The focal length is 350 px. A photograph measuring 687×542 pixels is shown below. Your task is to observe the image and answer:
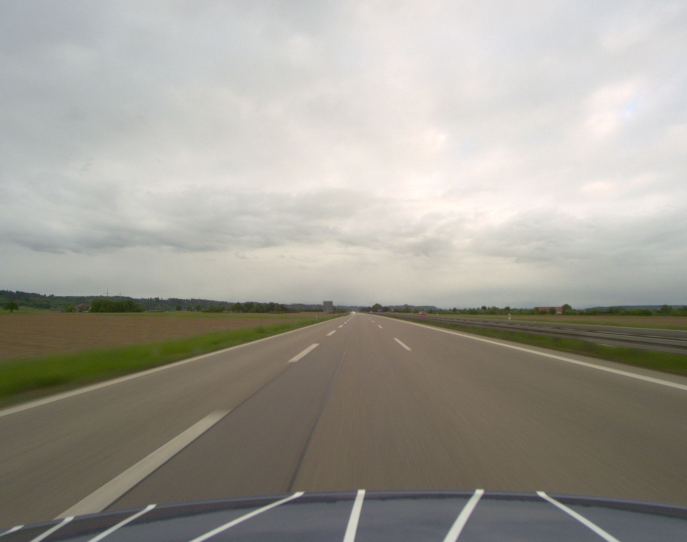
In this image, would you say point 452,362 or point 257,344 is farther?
point 257,344

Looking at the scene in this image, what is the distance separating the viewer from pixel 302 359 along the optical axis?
1219 centimetres

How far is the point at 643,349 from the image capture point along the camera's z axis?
8.27 m

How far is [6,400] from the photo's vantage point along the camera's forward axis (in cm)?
679

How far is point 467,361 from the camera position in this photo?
10.2 meters

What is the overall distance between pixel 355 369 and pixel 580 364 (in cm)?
632

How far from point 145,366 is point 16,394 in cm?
373

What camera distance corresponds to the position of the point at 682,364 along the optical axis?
7.76 meters

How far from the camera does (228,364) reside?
38.2 feet

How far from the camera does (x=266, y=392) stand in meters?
7.30

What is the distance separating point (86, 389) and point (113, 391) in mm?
884

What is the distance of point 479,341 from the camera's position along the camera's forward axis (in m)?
16.1

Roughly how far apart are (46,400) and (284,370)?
17.0 feet

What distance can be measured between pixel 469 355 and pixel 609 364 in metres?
3.92

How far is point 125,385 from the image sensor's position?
869cm

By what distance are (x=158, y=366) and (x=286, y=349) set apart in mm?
5673

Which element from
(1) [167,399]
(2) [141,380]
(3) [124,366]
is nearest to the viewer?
(1) [167,399]

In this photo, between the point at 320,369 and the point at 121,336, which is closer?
the point at 320,369

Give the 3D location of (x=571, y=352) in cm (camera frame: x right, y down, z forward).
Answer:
(754, 269, 1087)

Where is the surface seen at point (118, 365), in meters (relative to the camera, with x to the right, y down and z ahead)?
(-6.77, 2.90, 10.71)

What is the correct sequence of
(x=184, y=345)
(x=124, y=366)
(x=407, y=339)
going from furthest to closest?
(x=407, y=339) > (x=184, y=345) > (x=124, y=366)

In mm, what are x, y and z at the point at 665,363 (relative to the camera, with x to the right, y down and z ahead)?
(8334, 2368, 8342)

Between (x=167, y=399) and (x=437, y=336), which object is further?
(x=437, y=336)
